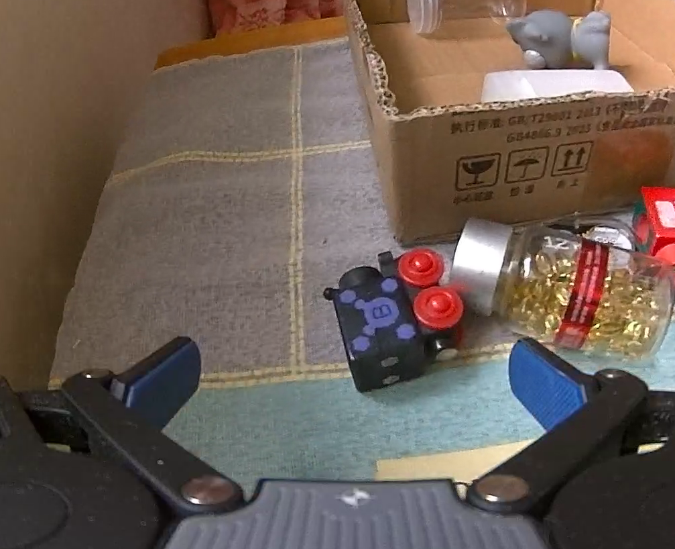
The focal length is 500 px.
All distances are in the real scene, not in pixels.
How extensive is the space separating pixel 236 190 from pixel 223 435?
0.473ft

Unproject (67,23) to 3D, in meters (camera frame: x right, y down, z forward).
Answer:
(-0.235, -0.207, 0.342)

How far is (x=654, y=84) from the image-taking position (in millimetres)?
288

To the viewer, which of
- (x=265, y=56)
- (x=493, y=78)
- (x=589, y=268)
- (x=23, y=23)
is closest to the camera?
(x=589, y=268)

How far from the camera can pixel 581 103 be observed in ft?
0.60

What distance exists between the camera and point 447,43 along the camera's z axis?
1.144 feet

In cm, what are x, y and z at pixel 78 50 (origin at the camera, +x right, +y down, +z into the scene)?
(-23.3, -19.1, 36.8)

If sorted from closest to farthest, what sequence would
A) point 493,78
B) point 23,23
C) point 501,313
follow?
point 501,313
point 493,78
point 23,23

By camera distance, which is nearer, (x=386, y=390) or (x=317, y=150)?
(x=386, y=390)

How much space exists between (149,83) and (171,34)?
12.32 inches

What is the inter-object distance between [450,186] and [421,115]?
41 millimetres

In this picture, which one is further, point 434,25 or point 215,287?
point 434,25

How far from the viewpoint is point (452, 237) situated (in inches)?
9.43

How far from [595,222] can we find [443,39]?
204 mm

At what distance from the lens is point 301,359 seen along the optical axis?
21.4 centimetres

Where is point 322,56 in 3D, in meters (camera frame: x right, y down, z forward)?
(-0.013, -0.175, 0.376)

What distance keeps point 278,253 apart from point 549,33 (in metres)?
0.23

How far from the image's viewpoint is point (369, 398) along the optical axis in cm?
20.0

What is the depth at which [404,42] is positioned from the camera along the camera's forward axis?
1.162ft

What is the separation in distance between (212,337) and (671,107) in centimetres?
24.2

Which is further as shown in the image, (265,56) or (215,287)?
(265,56)

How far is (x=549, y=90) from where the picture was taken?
0.22 m

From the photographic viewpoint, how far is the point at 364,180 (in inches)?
11.01
